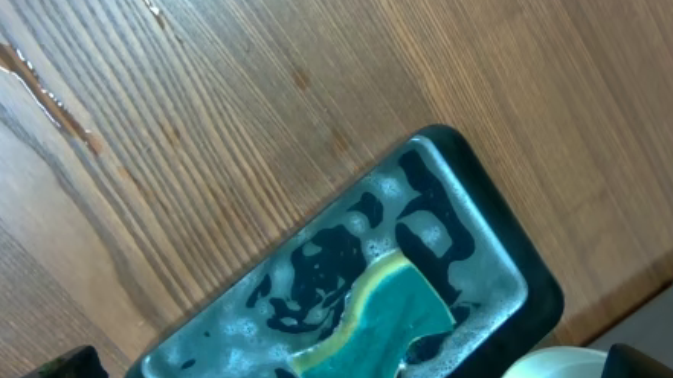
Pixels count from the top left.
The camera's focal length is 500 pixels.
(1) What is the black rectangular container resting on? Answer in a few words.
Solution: A wooden surface
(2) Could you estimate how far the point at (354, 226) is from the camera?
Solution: 35 centimetres
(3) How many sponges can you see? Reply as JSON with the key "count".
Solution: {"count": 1}
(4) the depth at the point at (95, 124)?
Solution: 31 centimetres
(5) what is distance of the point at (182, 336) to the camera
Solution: 34 centimetres
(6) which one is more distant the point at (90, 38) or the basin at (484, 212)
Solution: the basin at (484, 212)
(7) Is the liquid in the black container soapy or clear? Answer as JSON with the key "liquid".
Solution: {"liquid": "soapy"}
